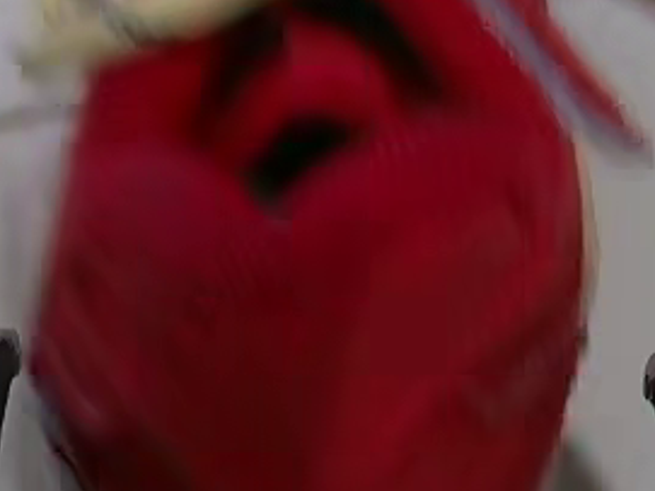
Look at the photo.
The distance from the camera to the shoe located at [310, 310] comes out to 8.7 centimeters.
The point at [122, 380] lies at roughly 9.2 centimeters from the camera.
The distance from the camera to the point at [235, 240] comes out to 8.8 centimeters.
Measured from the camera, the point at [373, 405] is 8.8 centimeters away.
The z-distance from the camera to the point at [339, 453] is 8.5 centimeters.
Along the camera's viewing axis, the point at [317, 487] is 8.5 centimeters out.
